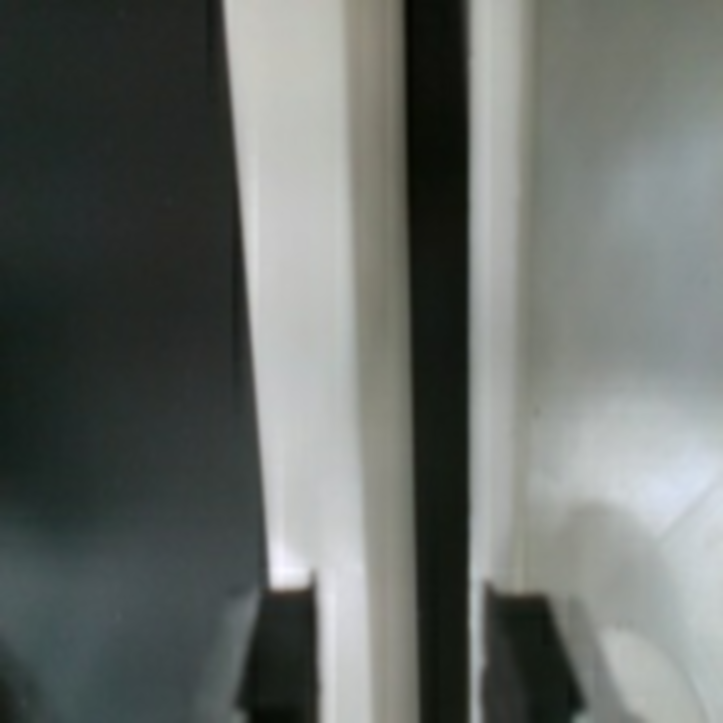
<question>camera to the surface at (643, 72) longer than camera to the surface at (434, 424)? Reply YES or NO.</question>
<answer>NO</answer>
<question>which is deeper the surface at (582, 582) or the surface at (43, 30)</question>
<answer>the surface at (43, 30)</answer>
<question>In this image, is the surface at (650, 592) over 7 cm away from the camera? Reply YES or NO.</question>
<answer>YES</answer>
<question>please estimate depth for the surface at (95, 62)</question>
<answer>12.9 cm</answer>
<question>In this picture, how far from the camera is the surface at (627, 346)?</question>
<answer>9.4 cm</answer>
